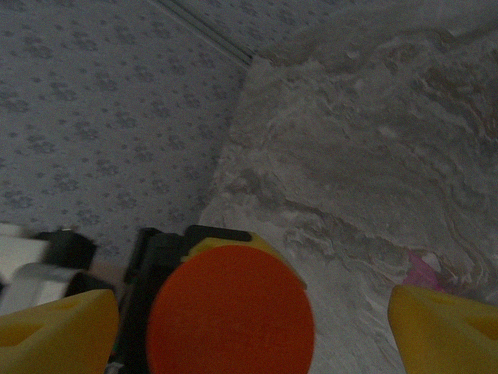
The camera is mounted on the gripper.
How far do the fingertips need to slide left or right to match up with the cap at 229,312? 0.7 cm to the left
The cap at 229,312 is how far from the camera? roughly 9.0 cm
